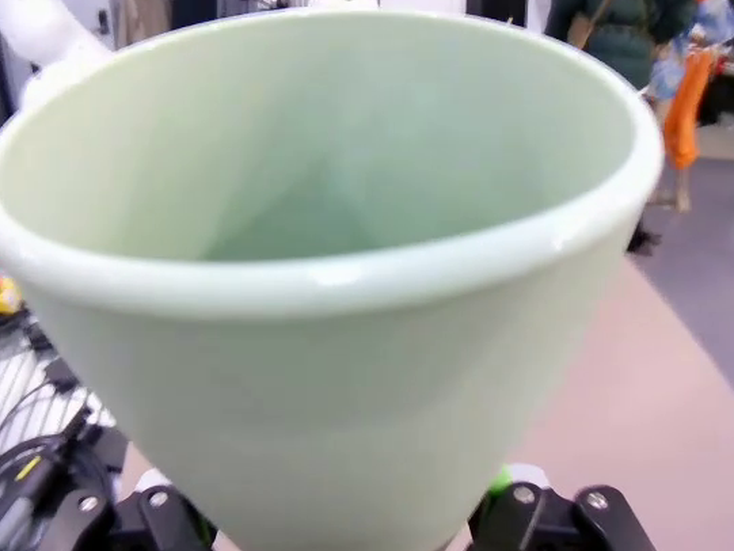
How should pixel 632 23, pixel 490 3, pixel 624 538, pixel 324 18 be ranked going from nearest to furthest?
pixel 624 538 < pixel 324 18 < pixel 632 23 < pixel 490 3

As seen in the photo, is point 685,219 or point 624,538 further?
point 685,219

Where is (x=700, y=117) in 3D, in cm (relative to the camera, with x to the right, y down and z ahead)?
(327.0, -153.2, 387.4)

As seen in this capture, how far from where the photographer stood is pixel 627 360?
45.6 centimetres

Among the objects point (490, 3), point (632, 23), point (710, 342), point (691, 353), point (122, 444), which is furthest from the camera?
point (490, 3)

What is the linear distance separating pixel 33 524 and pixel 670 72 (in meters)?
2.41

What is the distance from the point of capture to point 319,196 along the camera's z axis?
0.12 meters

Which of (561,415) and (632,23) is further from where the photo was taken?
(632,23)

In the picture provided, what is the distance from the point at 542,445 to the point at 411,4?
394.6 cm

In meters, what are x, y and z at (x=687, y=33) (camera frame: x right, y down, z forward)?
(1.325, -0.989, 1.551)

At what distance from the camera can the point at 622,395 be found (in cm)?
42.1

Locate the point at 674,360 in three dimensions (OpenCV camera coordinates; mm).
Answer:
(330, 90, 452)

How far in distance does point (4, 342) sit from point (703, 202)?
3.39m

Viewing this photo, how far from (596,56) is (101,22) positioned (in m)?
3.30

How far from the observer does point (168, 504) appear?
8.8 centimetres

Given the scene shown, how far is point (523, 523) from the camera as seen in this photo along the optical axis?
8.6 cm

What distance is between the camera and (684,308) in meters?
1.81

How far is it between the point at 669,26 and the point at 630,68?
0.32 m

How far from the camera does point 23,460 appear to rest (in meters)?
0.48

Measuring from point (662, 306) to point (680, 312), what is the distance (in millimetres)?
1600

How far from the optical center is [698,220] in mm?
2420

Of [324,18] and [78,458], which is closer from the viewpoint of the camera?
[324,18]

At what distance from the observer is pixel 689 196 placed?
266.6cm
